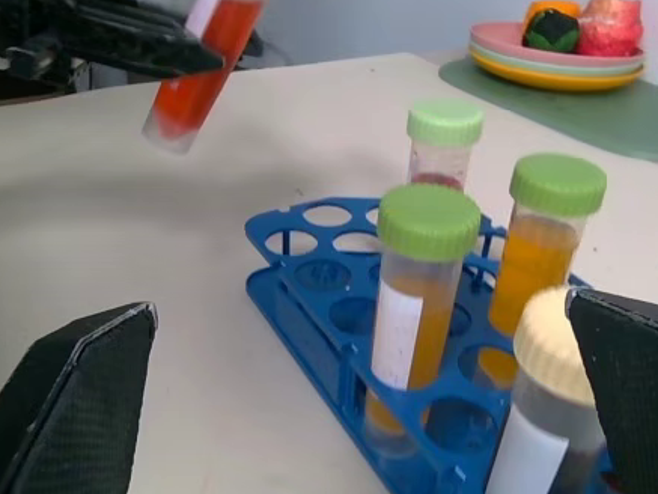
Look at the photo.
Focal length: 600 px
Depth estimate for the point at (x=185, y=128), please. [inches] ~13.2 inches
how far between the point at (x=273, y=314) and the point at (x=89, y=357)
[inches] ~10.0 inches
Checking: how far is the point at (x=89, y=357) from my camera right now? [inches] ~2.9 inches
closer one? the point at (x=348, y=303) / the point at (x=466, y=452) the point at (x=466, y=452)
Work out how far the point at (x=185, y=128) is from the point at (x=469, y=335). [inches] ~7.5 inches
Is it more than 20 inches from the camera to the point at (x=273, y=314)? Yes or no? no
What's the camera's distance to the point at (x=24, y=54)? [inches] ~10.5 inches
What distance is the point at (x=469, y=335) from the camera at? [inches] ~10.3 inches
